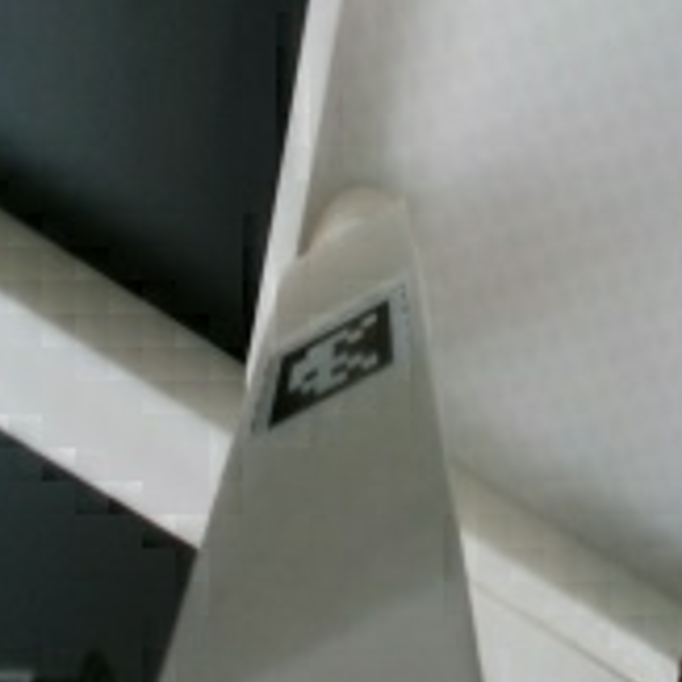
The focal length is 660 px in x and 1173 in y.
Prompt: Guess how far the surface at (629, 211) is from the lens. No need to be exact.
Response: 0.18 meters.

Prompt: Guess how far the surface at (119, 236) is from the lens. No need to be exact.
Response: 0.19 meters.

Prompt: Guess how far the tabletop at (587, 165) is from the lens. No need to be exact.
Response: 0.18 meters.

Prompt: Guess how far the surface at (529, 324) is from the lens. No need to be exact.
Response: 0.18 meters.

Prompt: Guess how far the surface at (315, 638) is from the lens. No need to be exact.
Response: 0.06 meters.

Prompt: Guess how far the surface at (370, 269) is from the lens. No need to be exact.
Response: 0.12 meters.

